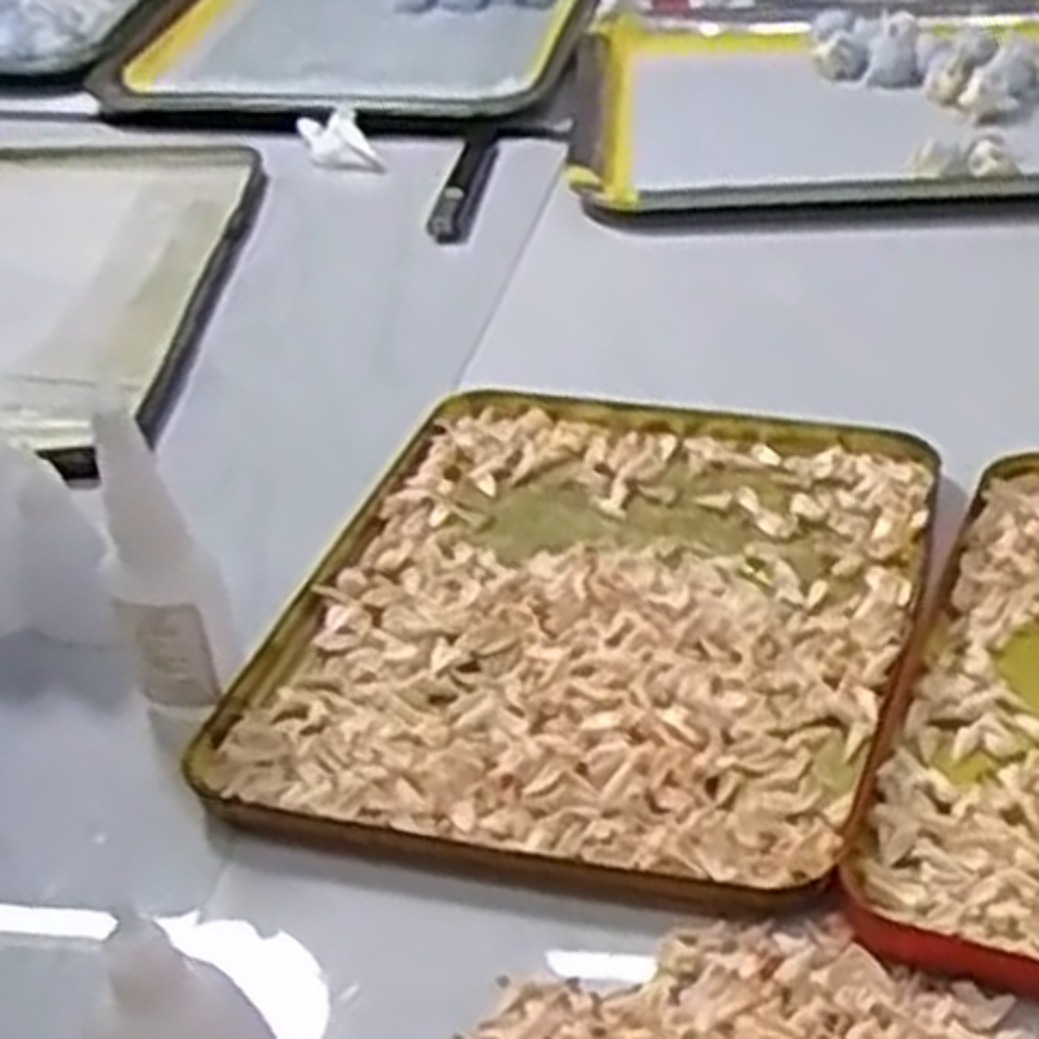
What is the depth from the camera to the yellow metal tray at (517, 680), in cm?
55.1
